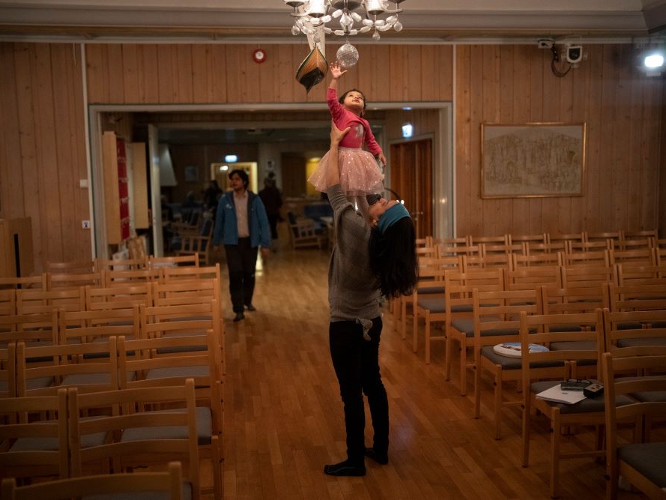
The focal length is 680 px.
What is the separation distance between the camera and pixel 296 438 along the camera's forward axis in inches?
174

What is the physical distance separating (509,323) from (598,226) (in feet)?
17.2

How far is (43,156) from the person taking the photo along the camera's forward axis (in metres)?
8.00

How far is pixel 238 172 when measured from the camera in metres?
7.86

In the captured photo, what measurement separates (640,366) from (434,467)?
137cm

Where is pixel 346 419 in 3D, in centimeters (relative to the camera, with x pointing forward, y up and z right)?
(375, -94, 7)

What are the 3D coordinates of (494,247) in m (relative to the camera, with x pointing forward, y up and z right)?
(7.59, 0.03, 1.81)

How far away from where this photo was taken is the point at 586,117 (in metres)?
8.95

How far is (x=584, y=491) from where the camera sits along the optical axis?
360cm

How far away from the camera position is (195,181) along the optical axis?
23.7 meters

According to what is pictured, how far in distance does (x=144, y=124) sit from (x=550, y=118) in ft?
22.6

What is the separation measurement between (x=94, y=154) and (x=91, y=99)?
65cm

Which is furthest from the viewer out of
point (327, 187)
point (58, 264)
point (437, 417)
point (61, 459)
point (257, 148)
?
point (257, 148)

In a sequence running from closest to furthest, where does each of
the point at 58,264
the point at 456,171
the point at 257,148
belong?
the point at 58,264 < the point at 456,171 < the point at 257,148

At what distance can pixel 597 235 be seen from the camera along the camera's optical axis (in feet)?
28.6

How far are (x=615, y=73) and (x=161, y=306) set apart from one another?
7009 millimetres

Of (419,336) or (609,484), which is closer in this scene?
(609,484)

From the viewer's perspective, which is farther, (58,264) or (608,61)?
(608,61)

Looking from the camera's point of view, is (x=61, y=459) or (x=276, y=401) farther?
(x=276, y=401)

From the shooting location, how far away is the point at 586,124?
894 centimetres

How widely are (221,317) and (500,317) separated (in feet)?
7.51

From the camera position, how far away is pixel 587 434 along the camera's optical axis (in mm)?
4352

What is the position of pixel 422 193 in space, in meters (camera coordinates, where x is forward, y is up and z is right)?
(10.47, 0.87, 1.38)
